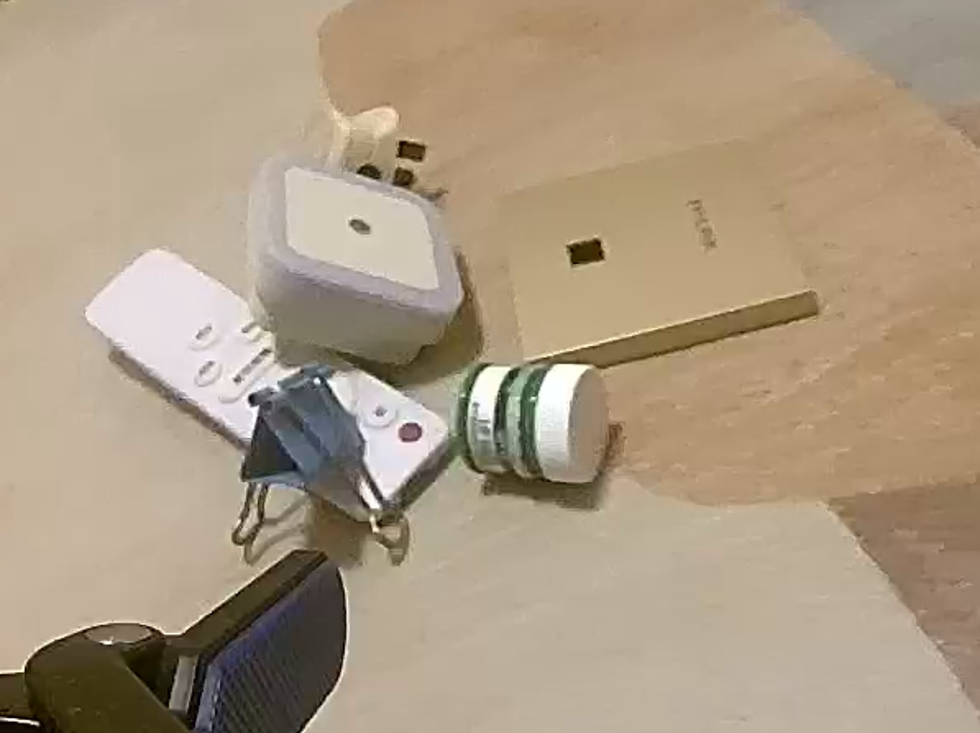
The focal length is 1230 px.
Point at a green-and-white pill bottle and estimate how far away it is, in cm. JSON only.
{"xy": [529, 420], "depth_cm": 31.3}
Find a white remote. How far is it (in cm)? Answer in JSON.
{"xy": [181, 351], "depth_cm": 36.7}
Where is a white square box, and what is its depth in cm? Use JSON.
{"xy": [353, 256], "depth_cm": 35.1}
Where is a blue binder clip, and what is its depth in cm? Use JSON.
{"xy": [312, 450], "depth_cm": 30.5}
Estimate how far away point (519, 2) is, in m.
0.543
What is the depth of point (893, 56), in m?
0.467
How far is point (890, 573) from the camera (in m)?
0.294
